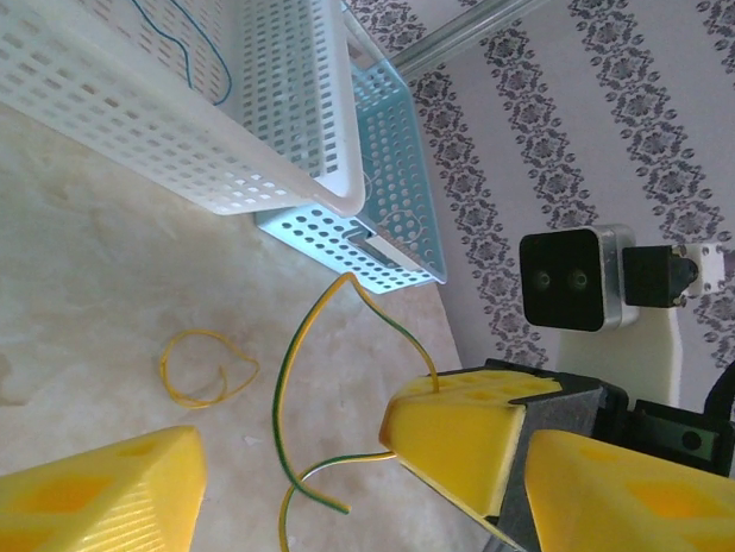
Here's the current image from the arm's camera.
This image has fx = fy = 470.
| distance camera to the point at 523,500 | 13.5 cm |
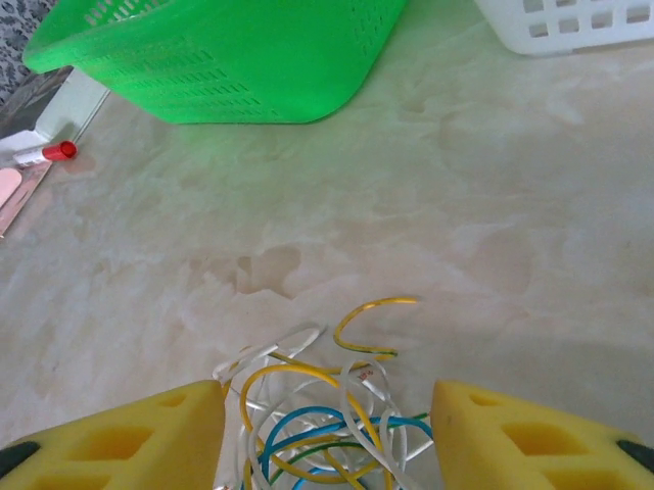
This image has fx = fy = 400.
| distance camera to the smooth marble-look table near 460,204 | 16.0 cm |
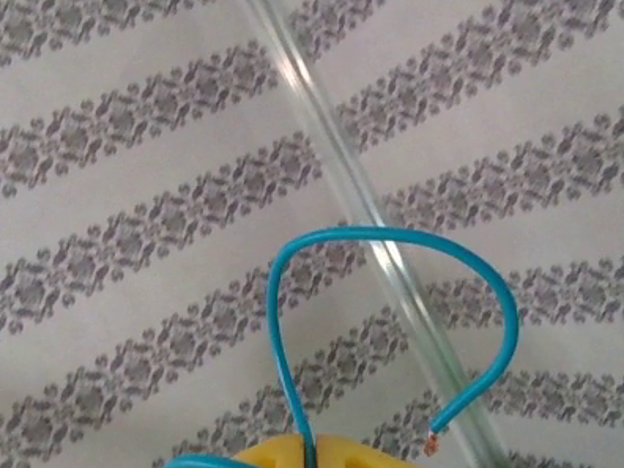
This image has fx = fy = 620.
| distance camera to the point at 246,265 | 77.9 cm |
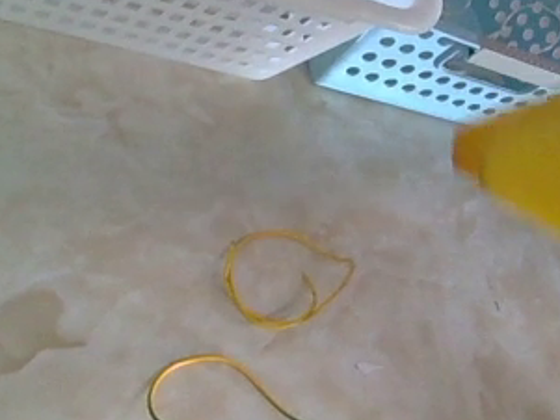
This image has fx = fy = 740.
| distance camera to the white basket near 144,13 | 31.4 cm |
